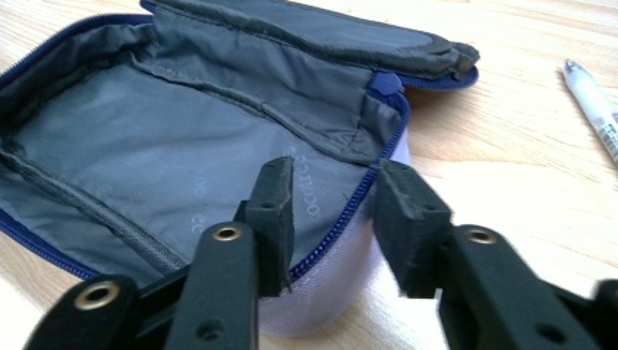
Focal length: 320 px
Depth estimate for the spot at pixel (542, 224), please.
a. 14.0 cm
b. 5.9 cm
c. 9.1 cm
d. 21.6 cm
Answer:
a.
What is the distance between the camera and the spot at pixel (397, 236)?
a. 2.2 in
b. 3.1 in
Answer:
b.
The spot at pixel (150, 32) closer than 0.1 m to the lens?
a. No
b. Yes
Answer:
a.
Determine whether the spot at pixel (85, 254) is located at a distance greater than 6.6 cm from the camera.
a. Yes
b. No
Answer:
a.
